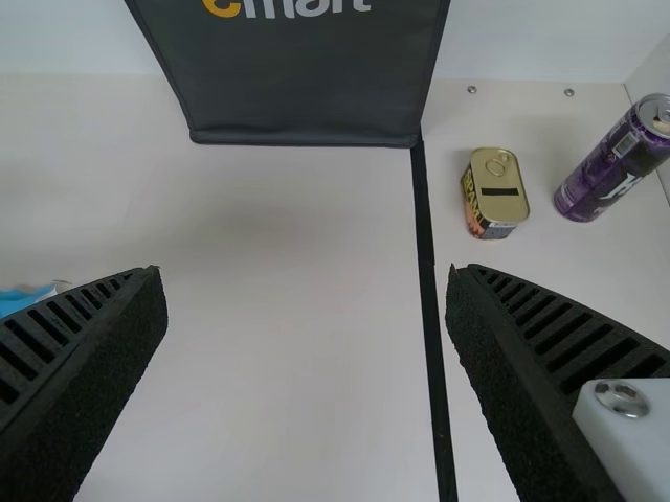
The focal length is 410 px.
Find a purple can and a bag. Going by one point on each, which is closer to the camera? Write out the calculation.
Purple can: pixel (633, 149), depth ≈ 37.9 cm
Bag: pixel (264, 72), depth ≈ 44.8 cm
Comparison: 37.9 < 44.8
Closer to the camera: purple can
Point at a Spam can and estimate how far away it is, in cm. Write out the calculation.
Position in the image: (494, 192)
Edges: (488, 148), (501, 238)
Apparent size = √((501 − 488)² + (238 − 148)²) = 91 px
True size ≈ 10.9 cm
Distance from the camera = focal length × true size ÷ apparent size = 410 × 10.9 ÷ 91 = 49.1 cm
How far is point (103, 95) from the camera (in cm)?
58.2
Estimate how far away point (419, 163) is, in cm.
53.7
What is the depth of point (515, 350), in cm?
7.9
